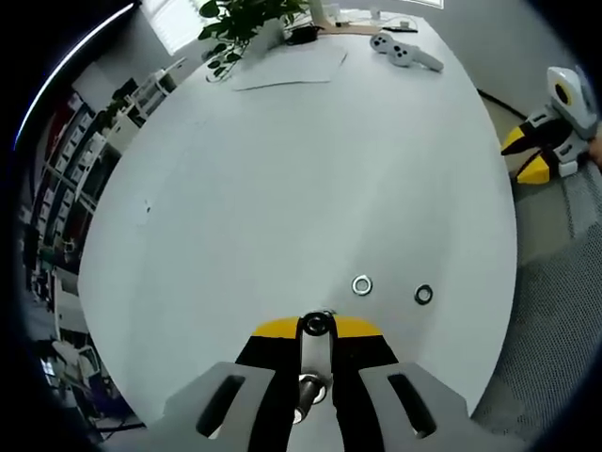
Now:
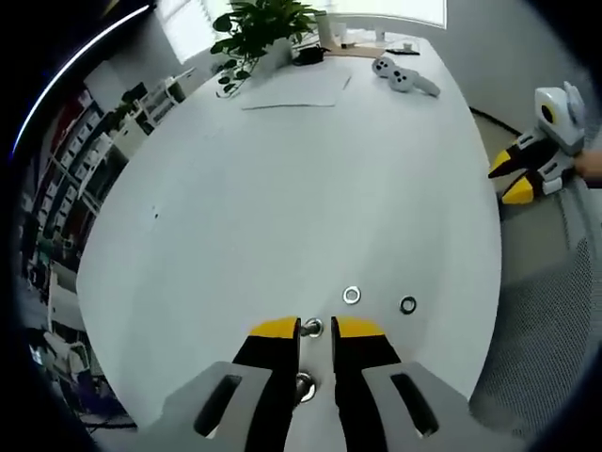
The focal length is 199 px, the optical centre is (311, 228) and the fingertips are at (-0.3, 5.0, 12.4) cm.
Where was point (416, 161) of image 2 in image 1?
[423, 136]
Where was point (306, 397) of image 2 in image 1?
[317, 399]
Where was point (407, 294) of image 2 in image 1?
[423, 282]
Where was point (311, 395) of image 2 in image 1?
[322, 396]
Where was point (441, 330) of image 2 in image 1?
[456, 321]
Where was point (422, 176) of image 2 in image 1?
[431, 152]
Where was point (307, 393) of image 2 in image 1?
[317, 394]
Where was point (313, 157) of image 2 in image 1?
[312, 135]
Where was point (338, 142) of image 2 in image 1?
[338, 118]
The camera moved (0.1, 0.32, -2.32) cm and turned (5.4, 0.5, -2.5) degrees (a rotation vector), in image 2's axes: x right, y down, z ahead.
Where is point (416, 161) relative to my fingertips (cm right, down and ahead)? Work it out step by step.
Same point in image 1: (423, 136)
Lens distortion: too large to triangulate
Estimated depth: about 25.9 cm
Right of the camera: about 15.9 cm
Down from the camera: about -10.2 cm
From the fingertips = (right, down, depth) - fingertips = (15.9, -10.2, 25.9) - (-0.3, 5.0, 12.4) = (16.2, -15.2, 13.5) cm
If I closed now, would that point be between the fingertips? no
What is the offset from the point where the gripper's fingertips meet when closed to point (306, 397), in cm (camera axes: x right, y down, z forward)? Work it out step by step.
Same point in image 1: (317, 399)
Lens distortion: noticeable, but triangulation still works here
Without the rotation = (317, 399) rotated by (-5.4, -0.5, 2.5) degrees = (307, 435)
Parallax in y = 435 - 397 = 38 px
Pixels from centre = 435 - 228 = 207 px
Depth = (focal length * move down - pixels from centre * move ahead) / parallax = (199 * 0.32 - 207 * (-2.32)) / 38 = (63.68 - (-480.24)) / 38 = 543.92 / 38 = 14.3 cm
Right of the camera: about -0.5 cm
Down from the camera: about 16.6 cm
From the fingertips = (right, down, depth) - fingertips = (-0.5, 16.6, 14.3) - (-0.3, 5.0, 12.4) = (-0.2, 11.6, 1.9) cm
If I closed now, would that point be between the fingertips? no
